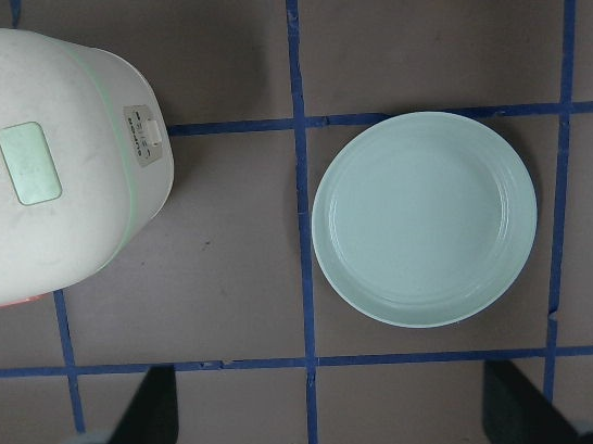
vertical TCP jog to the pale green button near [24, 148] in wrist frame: up 71 mm
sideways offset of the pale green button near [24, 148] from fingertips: left 162 mm
